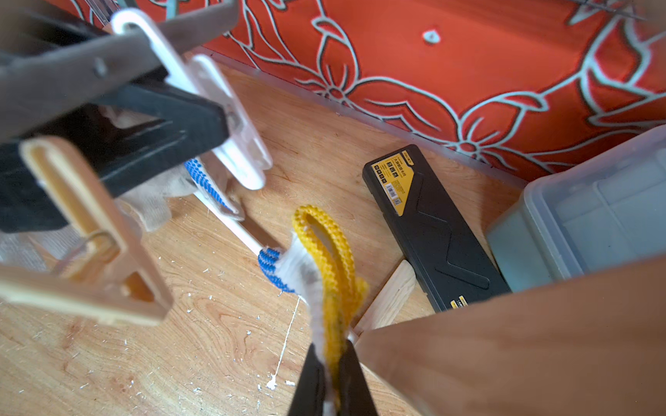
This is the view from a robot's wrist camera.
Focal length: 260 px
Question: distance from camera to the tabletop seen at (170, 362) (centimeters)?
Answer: Maybe 29.8 cm.

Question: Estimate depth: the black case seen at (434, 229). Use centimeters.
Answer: Maybe 33.7 cm.

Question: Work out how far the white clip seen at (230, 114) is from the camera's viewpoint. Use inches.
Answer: Roughly 4.3 in.

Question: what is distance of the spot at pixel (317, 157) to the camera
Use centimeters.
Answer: 39.9 cm or so.

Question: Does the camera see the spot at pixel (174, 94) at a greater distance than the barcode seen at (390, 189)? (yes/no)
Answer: no

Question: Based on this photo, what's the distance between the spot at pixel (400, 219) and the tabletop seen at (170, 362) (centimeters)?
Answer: Close to 31.8 cm.

